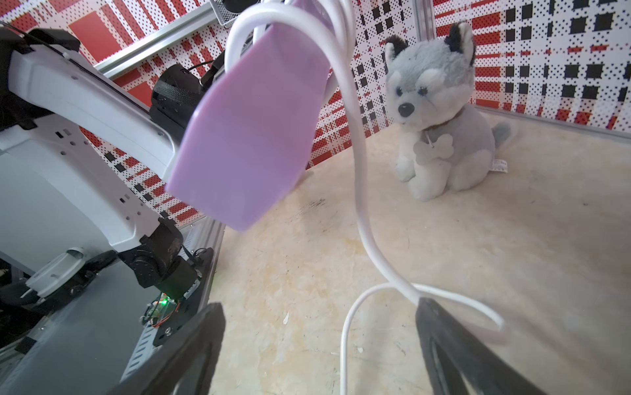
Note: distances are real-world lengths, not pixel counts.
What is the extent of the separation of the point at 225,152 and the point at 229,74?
0.020 meters

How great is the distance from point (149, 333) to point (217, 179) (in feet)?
1.673

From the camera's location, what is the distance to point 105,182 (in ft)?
1.069

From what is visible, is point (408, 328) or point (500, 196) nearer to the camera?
point (408, 328)

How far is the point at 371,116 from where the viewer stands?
718 mm

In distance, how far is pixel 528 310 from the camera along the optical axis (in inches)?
8.80

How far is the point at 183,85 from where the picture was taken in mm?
253

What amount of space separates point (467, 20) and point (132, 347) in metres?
0.955

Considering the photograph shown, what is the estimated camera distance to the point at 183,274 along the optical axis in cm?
42.8

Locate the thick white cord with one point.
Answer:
[359,178]

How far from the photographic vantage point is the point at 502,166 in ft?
1.217

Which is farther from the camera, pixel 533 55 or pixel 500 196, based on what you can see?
pixel 533 55

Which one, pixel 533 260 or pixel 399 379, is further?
pixel 533 260

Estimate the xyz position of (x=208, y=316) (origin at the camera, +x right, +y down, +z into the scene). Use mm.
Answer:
(-42, 44, 85)

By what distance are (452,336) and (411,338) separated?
212mm

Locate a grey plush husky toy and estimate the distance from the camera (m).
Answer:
[440,113], 0.300 m

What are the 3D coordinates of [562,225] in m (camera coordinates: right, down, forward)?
(0.300, 0.037, 0.271)

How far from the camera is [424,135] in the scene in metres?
0.331

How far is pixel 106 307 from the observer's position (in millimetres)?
545
